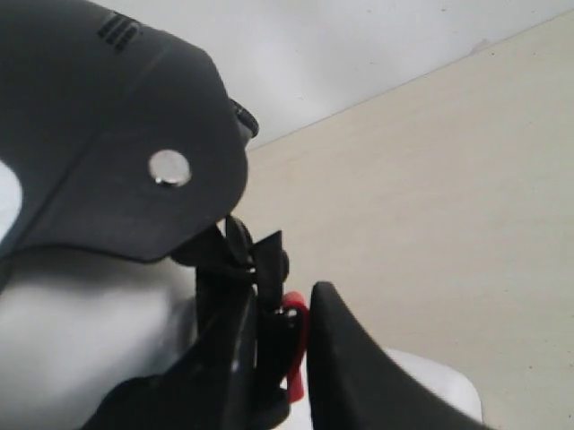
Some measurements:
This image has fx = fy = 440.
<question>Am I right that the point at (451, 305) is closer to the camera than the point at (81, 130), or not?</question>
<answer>no</answer>
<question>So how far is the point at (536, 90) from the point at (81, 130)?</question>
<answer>47.1 cm</answer>
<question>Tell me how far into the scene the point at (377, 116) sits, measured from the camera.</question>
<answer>60.9 cm</answer>
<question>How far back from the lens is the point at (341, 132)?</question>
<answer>64.4 cm</answer>
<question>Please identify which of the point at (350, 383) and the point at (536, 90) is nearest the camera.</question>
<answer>the point at (350, 383)</answer>
